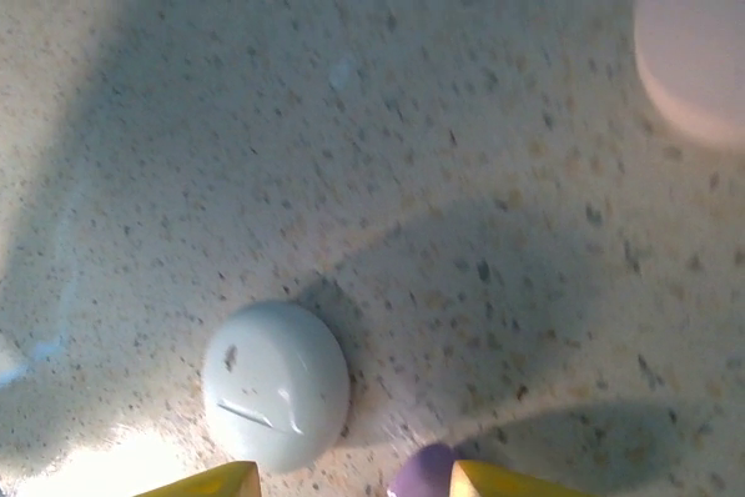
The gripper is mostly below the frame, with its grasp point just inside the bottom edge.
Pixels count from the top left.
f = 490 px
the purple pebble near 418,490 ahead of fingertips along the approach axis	14 millimetres.
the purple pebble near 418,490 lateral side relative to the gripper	Right.
